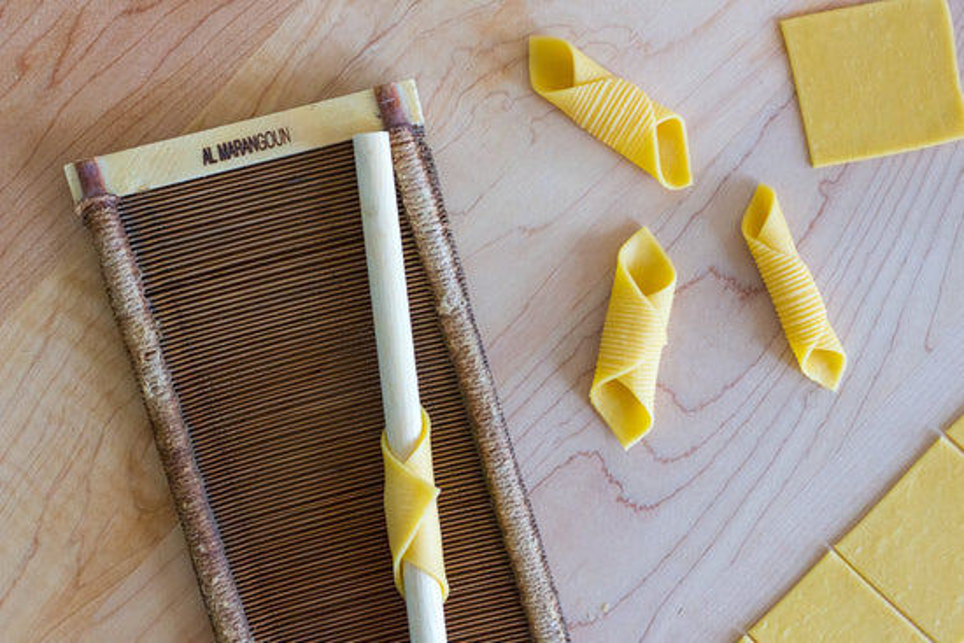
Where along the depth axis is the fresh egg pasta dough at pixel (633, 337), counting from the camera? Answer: 381 mm
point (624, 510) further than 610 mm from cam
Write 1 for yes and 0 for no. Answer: 0
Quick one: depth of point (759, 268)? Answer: 393 mm
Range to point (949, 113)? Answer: 395 mm
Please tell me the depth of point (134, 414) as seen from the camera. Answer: 383 mm
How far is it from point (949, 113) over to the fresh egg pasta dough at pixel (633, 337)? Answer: 114 mm
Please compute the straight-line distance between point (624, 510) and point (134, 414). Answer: 142 mm
